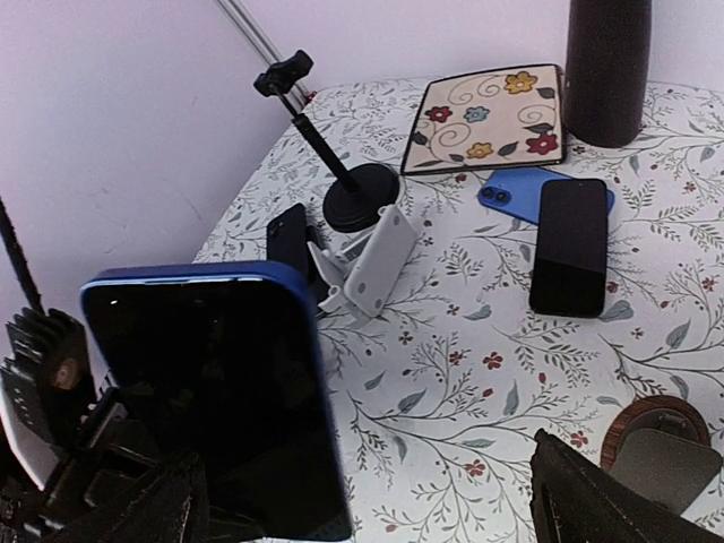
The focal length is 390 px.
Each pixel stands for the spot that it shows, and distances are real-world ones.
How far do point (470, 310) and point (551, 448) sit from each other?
282 mm

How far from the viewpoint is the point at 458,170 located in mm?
448

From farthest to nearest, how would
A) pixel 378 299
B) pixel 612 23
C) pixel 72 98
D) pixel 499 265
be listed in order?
pixel 72 98, pixel 378 299, pixel 499 265, pixel 612 23

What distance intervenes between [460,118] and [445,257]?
8.79 inches

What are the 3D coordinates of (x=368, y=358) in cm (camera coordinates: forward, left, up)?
(38.9, -0.5, -9.1)

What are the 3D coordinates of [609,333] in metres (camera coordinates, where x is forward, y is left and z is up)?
(0.281, -0.210, -0.054)

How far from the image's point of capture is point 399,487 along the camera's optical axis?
302 millimetres

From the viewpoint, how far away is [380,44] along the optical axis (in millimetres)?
600

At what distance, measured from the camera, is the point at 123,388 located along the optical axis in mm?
104

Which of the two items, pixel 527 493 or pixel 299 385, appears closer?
pixel 299 385

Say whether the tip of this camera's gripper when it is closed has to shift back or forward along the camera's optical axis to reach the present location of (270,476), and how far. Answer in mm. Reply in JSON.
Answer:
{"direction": "forward", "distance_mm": 29}

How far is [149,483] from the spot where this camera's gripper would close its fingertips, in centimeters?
5.5

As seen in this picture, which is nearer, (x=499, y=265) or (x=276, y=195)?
(x=499, y=265)

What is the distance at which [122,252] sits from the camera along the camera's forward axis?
0.630 metres

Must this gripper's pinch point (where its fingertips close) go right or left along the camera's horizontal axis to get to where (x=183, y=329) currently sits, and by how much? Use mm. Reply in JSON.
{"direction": "left", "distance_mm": 48}

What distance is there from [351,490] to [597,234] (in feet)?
1.087

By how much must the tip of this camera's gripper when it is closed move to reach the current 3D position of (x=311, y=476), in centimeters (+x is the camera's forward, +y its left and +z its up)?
(2.8, 1.9, -2.0)

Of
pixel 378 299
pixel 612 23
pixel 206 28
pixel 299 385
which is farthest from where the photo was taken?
pixel 206 28

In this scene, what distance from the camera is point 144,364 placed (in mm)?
98

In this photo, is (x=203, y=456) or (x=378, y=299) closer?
(x=203, y=456)

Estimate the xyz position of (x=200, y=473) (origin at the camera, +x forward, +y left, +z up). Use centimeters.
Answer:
(9.3, 4.6, -5.8)

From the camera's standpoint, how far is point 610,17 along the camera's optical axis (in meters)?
0.239

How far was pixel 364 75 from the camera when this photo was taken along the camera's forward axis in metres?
0.689

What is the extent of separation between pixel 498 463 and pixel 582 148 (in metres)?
0.350

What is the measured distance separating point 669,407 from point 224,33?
90.5 cm

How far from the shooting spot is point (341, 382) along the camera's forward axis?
1.272 feet

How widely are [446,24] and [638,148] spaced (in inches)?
13.26
